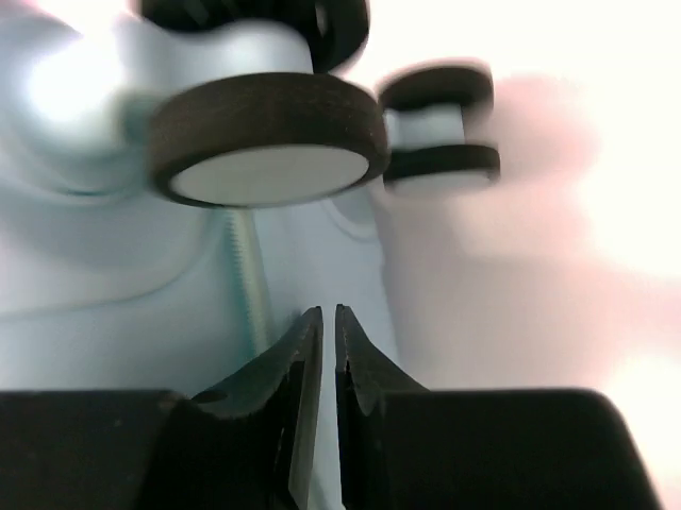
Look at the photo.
- Say the depth of point (533, 476).
- ~2.9 cm
- Give me the direct distance from point (533, 476) to point (267, 87).
- ~8.5 cm
- Say whether point (267, 87) sits closer to the lens than point (532, 243) does. True or false?
- True
- How far is point (645, 168) away from point (532, 243)?
- ~6.1 cm
